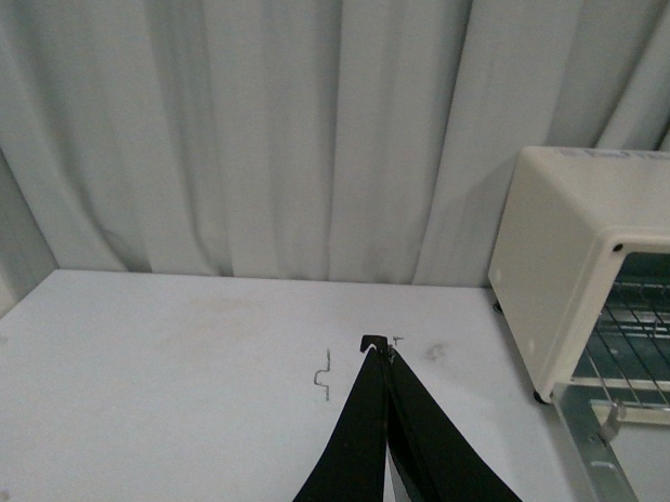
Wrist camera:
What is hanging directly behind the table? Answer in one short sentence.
Pale grey curtains hang behind the table.
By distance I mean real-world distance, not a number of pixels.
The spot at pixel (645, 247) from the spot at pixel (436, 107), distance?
That's roughly 23.7 centimeters.
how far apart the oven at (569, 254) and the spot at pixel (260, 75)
approx 33.5 centimeters
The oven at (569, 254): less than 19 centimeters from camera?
no
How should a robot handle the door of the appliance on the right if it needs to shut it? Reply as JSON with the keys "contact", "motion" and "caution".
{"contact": "the outer edge or handle of the door", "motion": "swing it upward on its hinge until it closes", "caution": "push gently so the appliance does not slide, and keep clear of the wire rack"}
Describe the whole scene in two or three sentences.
A black gripper reaches over a mostly bare white table with a few faint smudges and a small thin, dark, crooked shape on it. A cream-coloured toaster oven with its door open stands at the right. Pale grey curtains hang behind the table.
